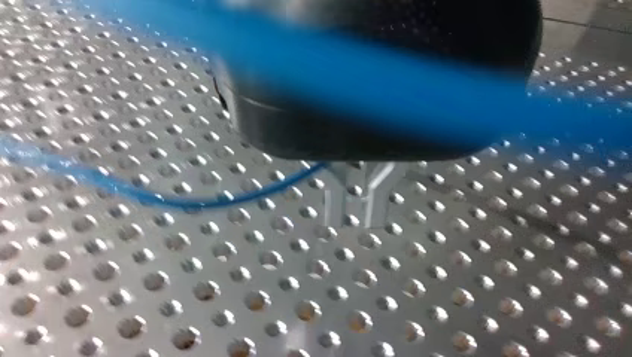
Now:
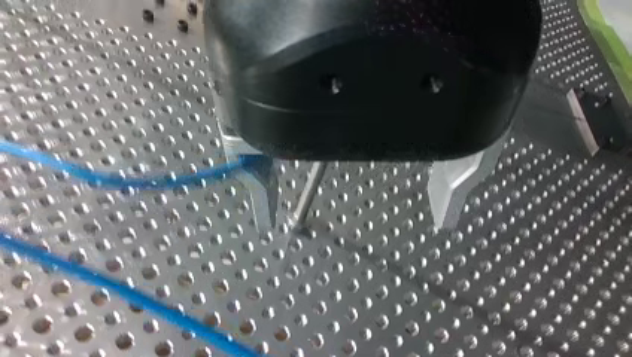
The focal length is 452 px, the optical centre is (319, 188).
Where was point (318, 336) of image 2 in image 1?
[370, 279]
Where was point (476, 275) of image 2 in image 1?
[594, 211]
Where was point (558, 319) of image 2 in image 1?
out of view
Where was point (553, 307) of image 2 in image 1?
out of view
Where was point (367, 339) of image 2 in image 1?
[441, 284]
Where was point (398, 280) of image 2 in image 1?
[482, 214]
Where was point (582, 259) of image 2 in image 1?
out of view
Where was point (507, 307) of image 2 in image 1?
out of view
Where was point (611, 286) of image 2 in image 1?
out of view
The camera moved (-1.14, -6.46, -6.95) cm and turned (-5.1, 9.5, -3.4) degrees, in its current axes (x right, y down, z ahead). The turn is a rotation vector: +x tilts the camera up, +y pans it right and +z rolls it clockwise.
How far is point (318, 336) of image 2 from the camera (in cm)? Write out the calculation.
Match in image 1: (370, 279)
Lens distortion: small
With the camera's turn undone = (370, 279) rotated by (5.1, -9.5, 3.4) degrees = (290, 238)
Shift in y = 238 - 336 = -98 px
Pixels from centre = 238 - 188 = 50 px
Depth = (focal length · move down - pixels from centre · move ahead) / shift = (452 · (-6.46) - 50 · (-6.95)) / (-98) = (-2919.92 - (-347.5)) / (-98) = -2572.42 / (-98) = 26.2 cm
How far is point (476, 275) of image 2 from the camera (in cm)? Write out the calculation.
Match in image 1: (594, 211)
Lens distortion: small
With the camera's turn undone = (594, 211) rotated by (5.1, -9.5, 3.4) degrees = (499, 183)
Shift in y = 183 - 275 = -92 px
Pixels from centre = 183 - 188 = -5 px
Depth = (focal length · move down - pixels from centre · move ahead) / shift = (452 · (-6.46) - (-5) · (-6.95)) / (-92) = (-2919.92 - 34.75) / (-92) = -2954.67 / (-92) = 32.1 cm
